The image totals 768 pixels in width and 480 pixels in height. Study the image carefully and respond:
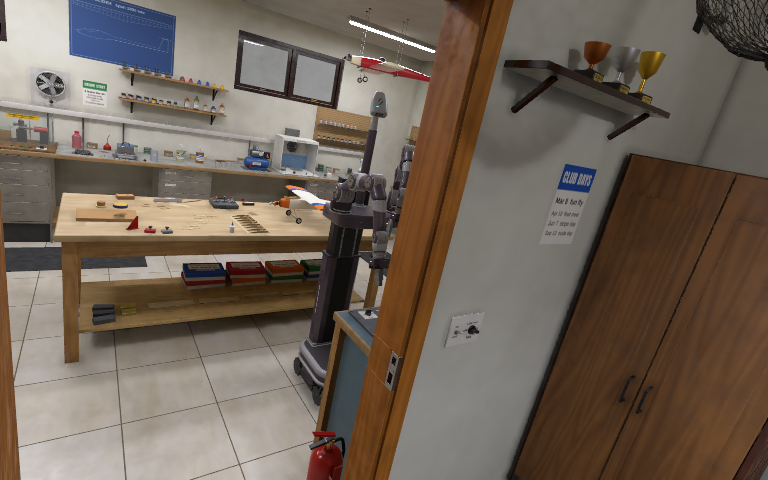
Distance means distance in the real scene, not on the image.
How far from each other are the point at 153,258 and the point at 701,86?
14.501ft

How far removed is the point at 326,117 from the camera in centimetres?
561.6

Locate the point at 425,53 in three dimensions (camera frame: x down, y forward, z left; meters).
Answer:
(-2.510, 5.495, -0.558)

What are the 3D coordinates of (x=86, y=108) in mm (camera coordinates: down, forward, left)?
(-1344, 4174, 3041)

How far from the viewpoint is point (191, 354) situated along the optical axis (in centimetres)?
280.3

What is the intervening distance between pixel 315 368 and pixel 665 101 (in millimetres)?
2235

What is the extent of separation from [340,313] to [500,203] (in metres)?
1.018

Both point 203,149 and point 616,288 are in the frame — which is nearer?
point 616,288

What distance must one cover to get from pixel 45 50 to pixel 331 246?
3.638 m

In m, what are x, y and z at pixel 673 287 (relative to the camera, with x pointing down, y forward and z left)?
(0.159, 1.363, -0.966)

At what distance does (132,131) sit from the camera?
4.459 m

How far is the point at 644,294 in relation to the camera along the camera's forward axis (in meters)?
1.430

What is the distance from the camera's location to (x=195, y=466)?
2005mm

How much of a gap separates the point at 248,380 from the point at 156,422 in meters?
0.581

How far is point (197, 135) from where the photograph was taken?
15.830 ft

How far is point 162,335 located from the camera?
2939mm

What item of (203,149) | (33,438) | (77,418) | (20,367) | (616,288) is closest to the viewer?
(616,288)

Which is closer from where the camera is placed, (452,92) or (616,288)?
(452,92)

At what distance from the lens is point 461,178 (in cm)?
106.7

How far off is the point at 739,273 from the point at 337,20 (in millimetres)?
4508

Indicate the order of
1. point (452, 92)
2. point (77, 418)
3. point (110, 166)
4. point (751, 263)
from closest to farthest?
point (452, 92), point (751, 263), point (77, 418), point (110, 166)

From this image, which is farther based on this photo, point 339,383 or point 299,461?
point 299,461

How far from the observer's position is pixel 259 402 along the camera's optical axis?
2502 mm
